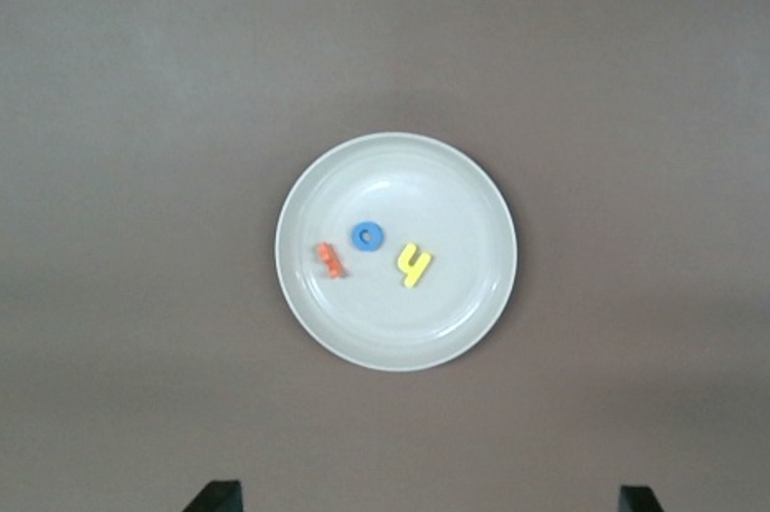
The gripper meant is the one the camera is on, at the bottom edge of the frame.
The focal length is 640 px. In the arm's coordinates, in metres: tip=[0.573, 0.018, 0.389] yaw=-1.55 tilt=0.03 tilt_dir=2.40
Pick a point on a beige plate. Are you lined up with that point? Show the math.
Beige plate: at (471, 312)
Spot straight below the gripper: (472, 273)
Gap right in the picture ~ 0.000 m
Gap up in the picture ~ -0.033 m
Picture right, in the arm's axes = (cos(yaw), sin(yaw)) = (cos(-1.55), sin(-1.55)) = (0.021, -1.000)
Picture up, in the arm's axes = (-sin(yaw), cos(yaw)) = (1.000, 0.021)
Move = gap right * picture right + gap up * picture up = 0.000 * (0.021, -1.000) + (-0.033) * (1.000, 0.021) = (-0.033, -0.001) m
Goal = tip + move = (0.573, 0.018) + (-0.033, -0.001) = (0.540, 0.017) m
Length of the move = sqrt((-0.033)**2 + (-0.001)**2) = 0.033 m
Lined up (within 0.02 m)? 0.033 >= 0.02, so no
